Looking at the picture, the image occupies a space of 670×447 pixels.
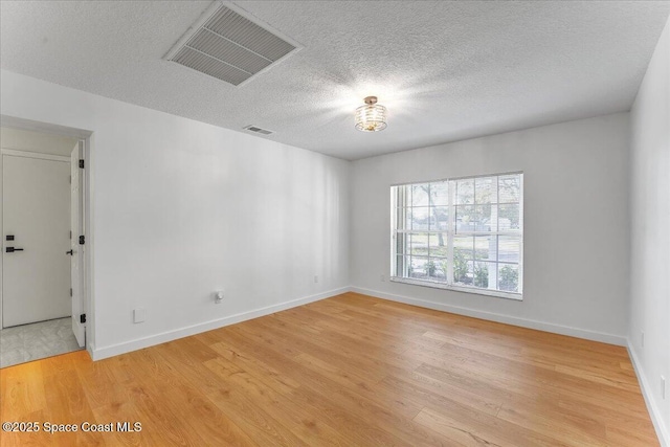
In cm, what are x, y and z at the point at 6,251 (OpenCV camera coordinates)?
(-392, 34, 359)

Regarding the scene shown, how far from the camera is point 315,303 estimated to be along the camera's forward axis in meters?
4.78

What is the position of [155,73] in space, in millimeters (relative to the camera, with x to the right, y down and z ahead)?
(-1417, -1181, 2371)

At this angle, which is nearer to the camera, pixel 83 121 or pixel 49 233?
pixel 83 121

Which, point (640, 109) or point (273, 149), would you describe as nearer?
point (640, 109)

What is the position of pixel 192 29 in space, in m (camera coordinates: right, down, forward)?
(-0.86, -1.17, 1.82)

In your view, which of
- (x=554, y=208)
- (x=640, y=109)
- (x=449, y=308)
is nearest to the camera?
(x=640, y=109)

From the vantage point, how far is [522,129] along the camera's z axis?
368 centimetres

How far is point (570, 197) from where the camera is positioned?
3.41 metres

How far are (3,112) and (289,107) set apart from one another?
2.23m

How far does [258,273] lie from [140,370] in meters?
1.73

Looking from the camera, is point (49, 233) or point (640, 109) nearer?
point (640, 109)

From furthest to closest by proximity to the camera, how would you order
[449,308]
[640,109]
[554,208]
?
[449,308] > [554,208] > [640,109]

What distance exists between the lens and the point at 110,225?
285cm

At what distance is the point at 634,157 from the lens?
9.09ft

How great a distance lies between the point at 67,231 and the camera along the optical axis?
4.01 meters

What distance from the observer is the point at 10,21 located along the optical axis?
1.74m

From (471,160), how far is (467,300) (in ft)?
6.32

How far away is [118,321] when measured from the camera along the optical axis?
289cm

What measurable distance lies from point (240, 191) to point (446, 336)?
9.97 feet

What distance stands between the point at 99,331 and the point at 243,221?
5.98 ft

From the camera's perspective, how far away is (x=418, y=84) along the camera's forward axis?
252 cm

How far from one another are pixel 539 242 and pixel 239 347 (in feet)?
11.9
